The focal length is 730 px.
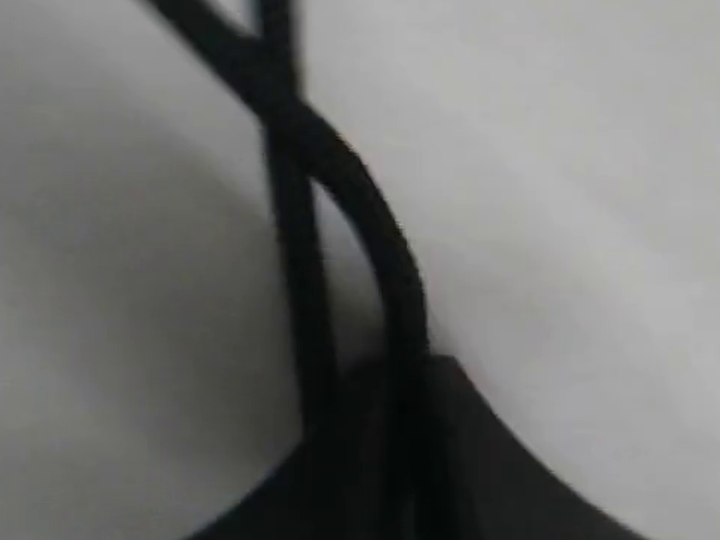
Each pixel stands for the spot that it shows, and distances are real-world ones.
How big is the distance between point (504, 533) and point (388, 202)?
6.3 cm

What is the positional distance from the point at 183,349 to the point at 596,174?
0.248 ft

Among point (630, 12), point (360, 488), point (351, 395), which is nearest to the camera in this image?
point (360, 488)

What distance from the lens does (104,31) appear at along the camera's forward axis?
4.14 inches

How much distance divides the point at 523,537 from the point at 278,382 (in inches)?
2.49

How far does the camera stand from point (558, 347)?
131mm

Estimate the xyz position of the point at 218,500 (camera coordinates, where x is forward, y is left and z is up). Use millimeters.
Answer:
(126, 24, -39)

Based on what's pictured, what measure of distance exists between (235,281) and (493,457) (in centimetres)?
5.2

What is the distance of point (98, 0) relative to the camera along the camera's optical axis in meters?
0.10

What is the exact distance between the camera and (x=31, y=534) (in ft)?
0.40

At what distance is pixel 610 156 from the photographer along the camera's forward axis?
126 millimetres

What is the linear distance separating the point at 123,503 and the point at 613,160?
3.95 inches

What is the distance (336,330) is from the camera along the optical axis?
12.2 centimetres

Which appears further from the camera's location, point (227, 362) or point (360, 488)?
point (227, 362)

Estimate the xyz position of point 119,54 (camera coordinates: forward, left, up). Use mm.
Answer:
(106, 35, 31)

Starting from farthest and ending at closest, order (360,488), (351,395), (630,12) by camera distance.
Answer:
1. (630,12)
2. (351,395)
3. (360,488)

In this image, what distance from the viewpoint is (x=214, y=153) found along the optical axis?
112 millimetres

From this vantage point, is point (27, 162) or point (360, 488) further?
point (27, 162)

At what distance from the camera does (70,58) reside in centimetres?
10.5

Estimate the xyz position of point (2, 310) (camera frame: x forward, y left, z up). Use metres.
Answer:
(0.112, 0.053, -0.006)

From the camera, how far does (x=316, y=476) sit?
79 millimetres

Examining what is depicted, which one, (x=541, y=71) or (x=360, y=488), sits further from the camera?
(x=541, y=71)

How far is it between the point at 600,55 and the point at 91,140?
83mm
